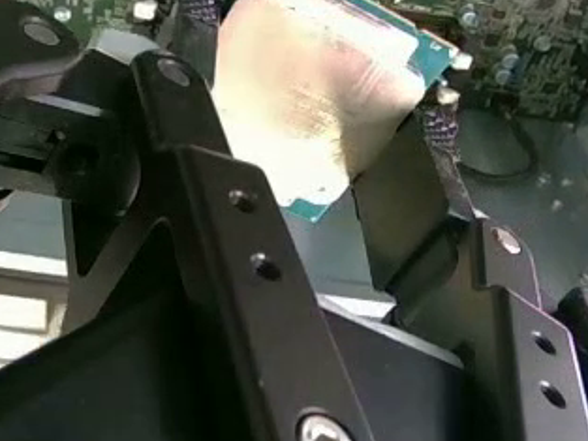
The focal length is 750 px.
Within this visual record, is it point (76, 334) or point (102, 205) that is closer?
point (76, 334)

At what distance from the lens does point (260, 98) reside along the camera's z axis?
143 millimetres

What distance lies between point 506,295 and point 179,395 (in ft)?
0.17

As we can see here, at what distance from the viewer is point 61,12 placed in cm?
33.4

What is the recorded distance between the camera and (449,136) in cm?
14.8

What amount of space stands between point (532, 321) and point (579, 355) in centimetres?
1.8

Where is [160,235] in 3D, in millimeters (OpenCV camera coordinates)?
(-16, 2, 89)

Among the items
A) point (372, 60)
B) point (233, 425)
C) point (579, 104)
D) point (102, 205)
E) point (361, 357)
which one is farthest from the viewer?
point (579, 104)

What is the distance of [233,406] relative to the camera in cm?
6.6

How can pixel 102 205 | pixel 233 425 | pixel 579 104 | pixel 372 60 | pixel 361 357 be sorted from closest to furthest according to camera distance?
pixel 233 425
pixel 361 357
pixel 102 205
pixel 372 60
pixel 579 104

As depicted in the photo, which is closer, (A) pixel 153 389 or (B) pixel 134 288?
(A) pixel 153 389

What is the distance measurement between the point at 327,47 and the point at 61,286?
0.477 ft

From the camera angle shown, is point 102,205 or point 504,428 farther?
point 102,205

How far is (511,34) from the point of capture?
35.1cm

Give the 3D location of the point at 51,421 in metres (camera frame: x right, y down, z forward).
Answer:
(-0.020, 0.016, 0.061)

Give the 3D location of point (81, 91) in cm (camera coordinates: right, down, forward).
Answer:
(-3.0, -1.8, 10.4)

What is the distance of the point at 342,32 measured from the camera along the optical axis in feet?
0.44

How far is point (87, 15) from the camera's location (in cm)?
33.8

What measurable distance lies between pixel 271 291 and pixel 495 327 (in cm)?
3.5

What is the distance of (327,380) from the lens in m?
0.07

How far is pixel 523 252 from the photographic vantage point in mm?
123

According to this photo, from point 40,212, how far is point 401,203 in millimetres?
156
